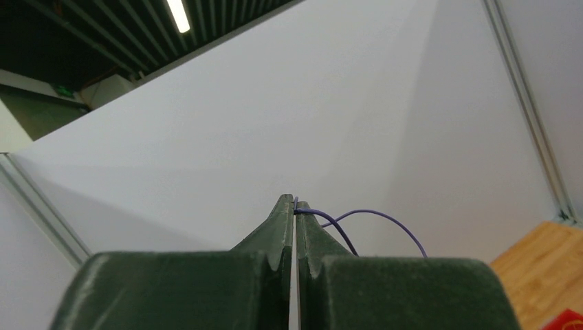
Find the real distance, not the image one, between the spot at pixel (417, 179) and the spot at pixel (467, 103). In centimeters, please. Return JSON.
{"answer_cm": 25.8}
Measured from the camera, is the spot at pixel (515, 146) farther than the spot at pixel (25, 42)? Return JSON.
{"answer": false}
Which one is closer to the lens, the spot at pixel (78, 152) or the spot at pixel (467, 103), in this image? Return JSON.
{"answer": "spot at pixel (78, 152)"}
